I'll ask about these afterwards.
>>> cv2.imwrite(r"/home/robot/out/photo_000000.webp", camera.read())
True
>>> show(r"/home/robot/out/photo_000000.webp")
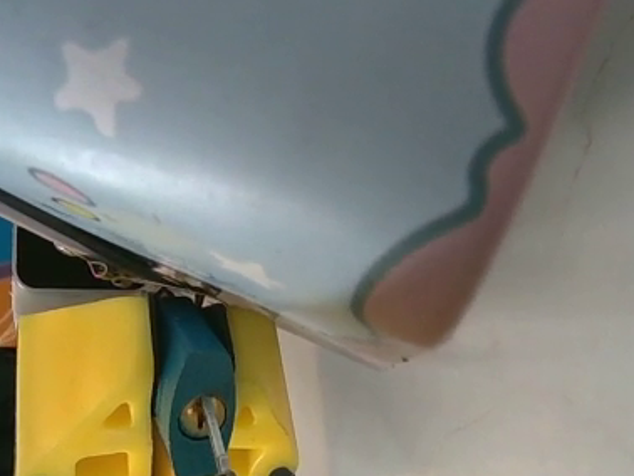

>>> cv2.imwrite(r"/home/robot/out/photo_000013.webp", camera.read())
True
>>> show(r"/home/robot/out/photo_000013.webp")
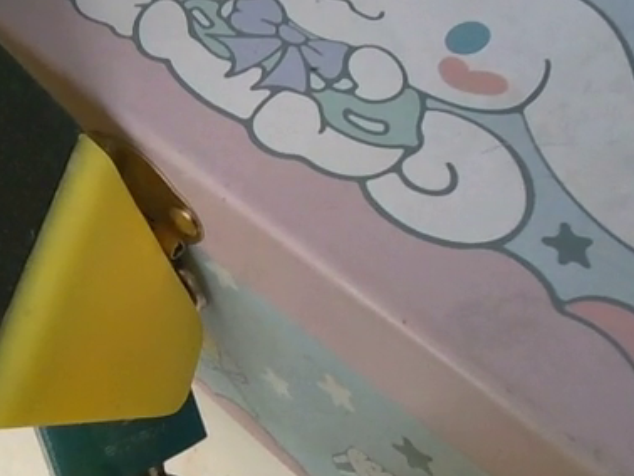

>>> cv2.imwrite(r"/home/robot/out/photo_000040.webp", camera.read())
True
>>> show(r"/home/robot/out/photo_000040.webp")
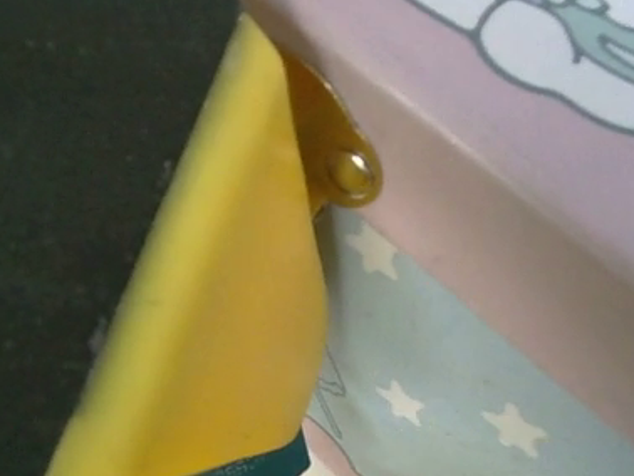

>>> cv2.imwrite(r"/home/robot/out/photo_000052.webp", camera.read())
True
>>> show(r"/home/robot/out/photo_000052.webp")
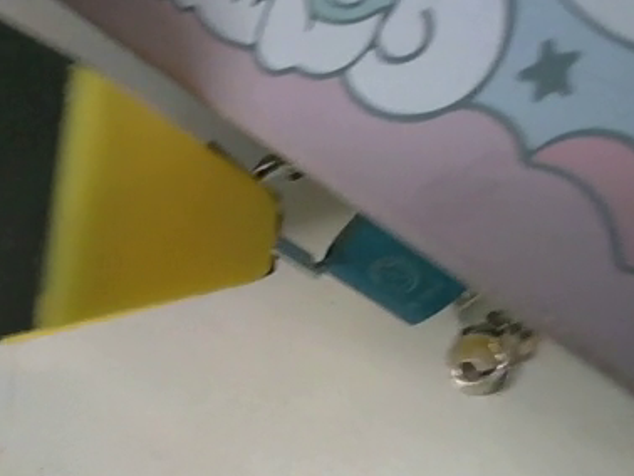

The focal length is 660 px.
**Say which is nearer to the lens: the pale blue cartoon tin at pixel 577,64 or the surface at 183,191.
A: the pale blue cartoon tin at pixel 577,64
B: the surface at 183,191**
A: the pale blue cartoon tin at pixel 577,64

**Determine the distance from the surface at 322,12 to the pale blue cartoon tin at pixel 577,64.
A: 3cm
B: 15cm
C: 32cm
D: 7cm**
A: 3cm

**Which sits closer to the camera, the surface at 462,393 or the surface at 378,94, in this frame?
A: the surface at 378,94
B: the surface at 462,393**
A: the surface at 378,94

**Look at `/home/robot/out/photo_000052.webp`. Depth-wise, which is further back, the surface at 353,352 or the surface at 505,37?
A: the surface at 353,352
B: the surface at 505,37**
A: the surface at 353,352

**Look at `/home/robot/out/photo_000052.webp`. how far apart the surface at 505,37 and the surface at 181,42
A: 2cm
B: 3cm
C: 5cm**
C: 5cm

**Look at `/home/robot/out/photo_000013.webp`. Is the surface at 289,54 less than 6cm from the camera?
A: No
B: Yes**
A: No

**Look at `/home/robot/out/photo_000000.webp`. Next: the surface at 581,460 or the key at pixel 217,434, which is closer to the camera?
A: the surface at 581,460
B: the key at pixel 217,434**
B: the key at pixel 217,434

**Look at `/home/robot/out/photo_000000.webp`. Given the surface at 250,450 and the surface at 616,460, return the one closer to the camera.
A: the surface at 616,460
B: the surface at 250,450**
B: the surface at 250,450

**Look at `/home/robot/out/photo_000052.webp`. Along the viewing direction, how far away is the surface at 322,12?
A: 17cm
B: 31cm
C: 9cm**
C: 9cm

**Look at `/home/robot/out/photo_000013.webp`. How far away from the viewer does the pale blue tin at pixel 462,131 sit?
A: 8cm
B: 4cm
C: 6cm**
A: 8cm

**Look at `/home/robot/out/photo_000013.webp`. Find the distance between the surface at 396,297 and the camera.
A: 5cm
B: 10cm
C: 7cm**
C: 7cm

